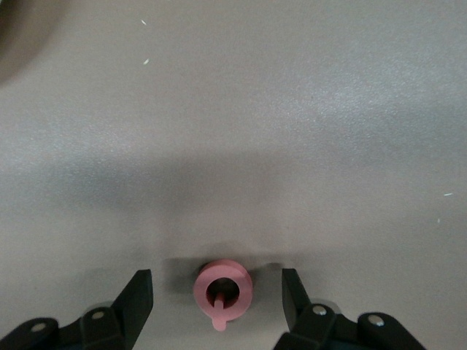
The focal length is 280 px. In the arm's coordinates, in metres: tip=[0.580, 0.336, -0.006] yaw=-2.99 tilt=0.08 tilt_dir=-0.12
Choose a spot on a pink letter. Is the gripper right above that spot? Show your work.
Pink letter: pixel (222, 294)
Going straight down, the gripper lands at: (216, 278)
Offset right in the picture ≈ 0.004 m
Offset up in the picture ≈ -0.009 m
Picture right, in the arm's axes = (cos(yaw), sin(yaw)) = (cos(-2.99), sin(-2.99)) = (-0.989, -0.151)
Picture up, in the arm's axes = (-sin(yaw), cos(yaw)) = (0.151, -0.989)
Move = offset right × picture right + offset up × picture up = 0.004 × (-0.989, -0.151) + (-0.009) × (0.151, -0.989) = (-0.005, 0.008) m
Target = tip + move = (0.580, 0.336) + (-0.005, 0.008) = (0.575, 0.344) m
Distance to move = √((-0.005)² + 0.008²) = 0.009 m
Lined up (within 0.02 m)? 0.009 < 0.02, so yes
